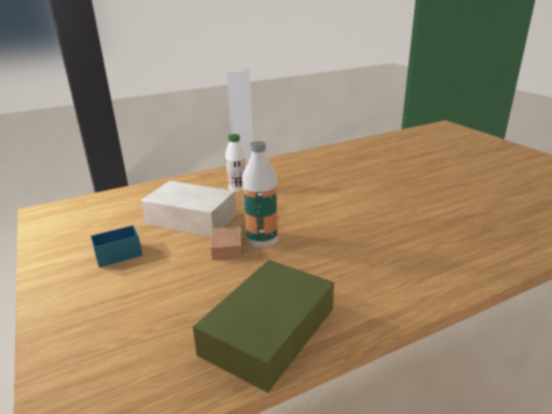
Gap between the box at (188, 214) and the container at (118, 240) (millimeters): 78 mm
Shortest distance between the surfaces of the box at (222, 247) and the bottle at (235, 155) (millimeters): 236 mm
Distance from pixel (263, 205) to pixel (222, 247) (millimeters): 118 mm
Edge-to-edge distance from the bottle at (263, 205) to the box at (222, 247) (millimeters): 10 mm
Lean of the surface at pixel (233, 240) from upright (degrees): 89°
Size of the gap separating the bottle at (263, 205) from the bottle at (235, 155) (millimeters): 218 mm
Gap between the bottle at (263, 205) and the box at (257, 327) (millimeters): 131 mm
